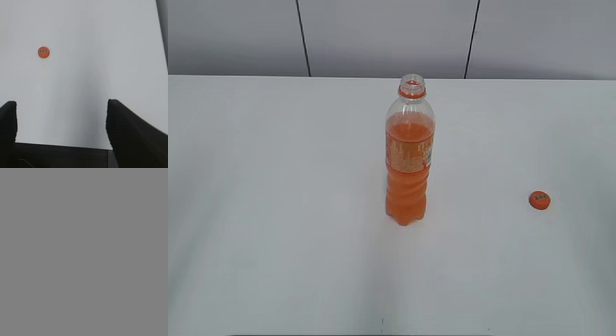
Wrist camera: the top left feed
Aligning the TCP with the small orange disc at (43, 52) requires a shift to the left.
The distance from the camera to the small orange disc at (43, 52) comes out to 45 cm.
